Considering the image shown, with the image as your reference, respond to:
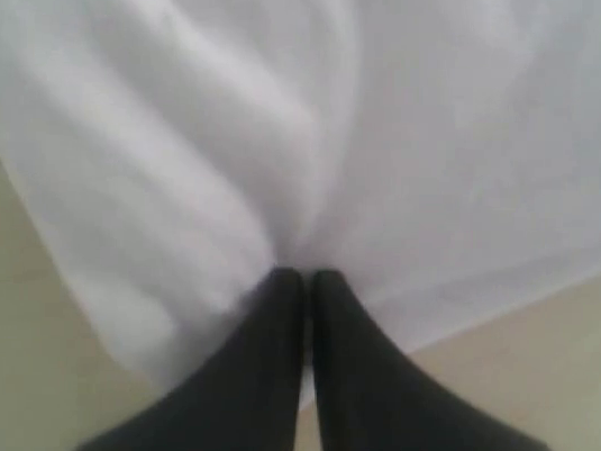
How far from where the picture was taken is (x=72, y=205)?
110mm

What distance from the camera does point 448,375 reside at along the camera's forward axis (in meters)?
0.132

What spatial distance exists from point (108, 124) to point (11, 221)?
2.6cm

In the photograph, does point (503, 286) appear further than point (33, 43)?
Yes

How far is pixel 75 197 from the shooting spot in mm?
109

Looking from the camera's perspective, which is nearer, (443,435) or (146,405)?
(443,435)

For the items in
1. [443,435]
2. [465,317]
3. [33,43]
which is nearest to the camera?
[443,435]

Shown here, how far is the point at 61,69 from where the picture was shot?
10.2 cm

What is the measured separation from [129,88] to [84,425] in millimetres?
70

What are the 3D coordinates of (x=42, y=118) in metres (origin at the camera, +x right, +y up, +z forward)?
(-0.048, 0.020, 0.104)

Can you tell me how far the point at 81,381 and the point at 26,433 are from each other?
0.016 meters

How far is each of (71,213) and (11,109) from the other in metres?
0.022

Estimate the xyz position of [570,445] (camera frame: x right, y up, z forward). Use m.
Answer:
(0.069, -0.056, 0.144)

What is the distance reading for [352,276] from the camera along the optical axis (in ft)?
0.424

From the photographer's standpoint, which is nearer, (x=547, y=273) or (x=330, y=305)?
(x=330, y=305)

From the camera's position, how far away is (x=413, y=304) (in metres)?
0.131

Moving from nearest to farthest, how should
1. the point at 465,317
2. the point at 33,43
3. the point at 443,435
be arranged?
the point at 443,435 < the point at 33,43 < the point at 465,317

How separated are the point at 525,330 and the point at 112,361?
0.309ft

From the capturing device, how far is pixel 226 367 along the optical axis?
8.1 cm

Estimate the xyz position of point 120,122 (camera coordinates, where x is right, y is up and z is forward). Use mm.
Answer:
(-35, 20, 108)

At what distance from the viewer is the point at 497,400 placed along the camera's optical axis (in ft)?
0.445

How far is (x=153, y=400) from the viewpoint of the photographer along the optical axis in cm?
12.1

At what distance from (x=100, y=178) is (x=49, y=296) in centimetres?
2.5
